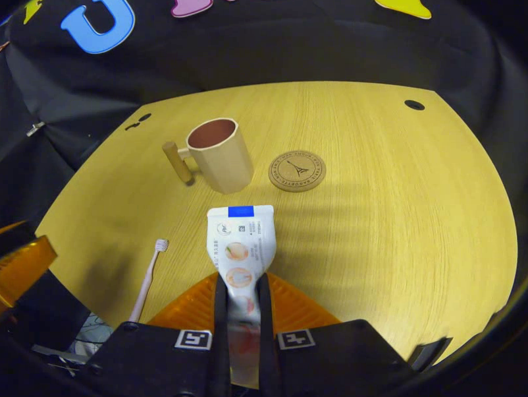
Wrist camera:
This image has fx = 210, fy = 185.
camera-to-toothbrush distance (m): 0.29
closer: the round coaster or the cup: cup
the round coaster measured width (m): 0.09
